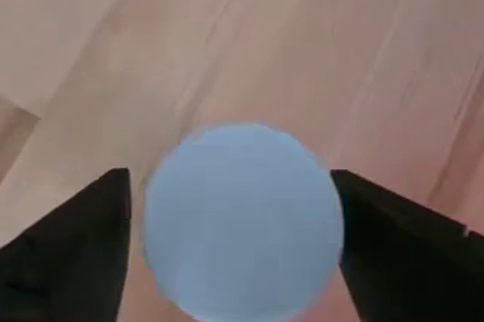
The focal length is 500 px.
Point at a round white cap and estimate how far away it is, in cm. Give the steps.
Location: (244, 221)
Edge pixels: (142, 227), (342, 227)
Span in the image = 342 − 142 = 200 px
Real span ≈ 3.5 cm
Distance = focal length × real span ÷ span in the image = 500 × 3.5 ÷ 200 = 8.8 cm
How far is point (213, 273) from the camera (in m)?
0.085
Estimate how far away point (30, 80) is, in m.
0.165
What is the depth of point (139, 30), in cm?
17.0
